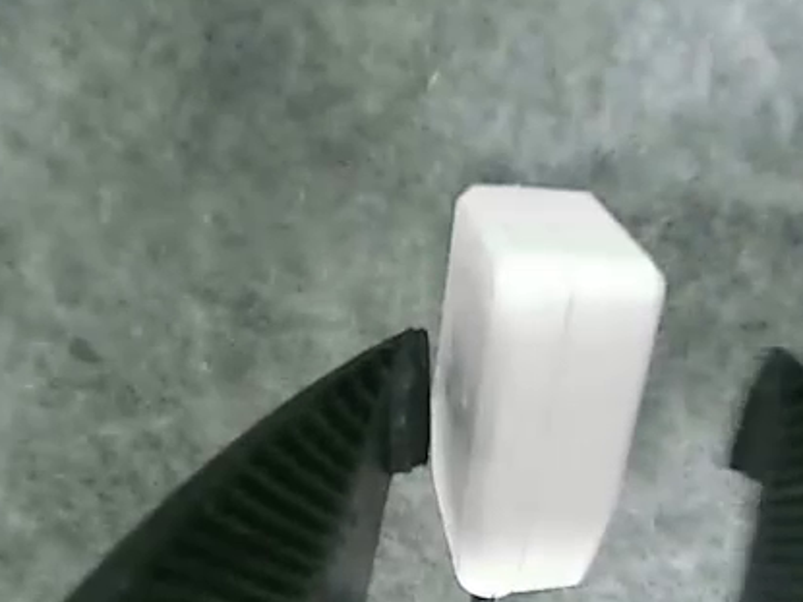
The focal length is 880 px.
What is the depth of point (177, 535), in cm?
8.8
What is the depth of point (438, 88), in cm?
13.2
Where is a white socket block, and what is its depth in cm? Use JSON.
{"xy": [540, 378], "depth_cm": 11.0}
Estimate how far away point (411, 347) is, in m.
0.124
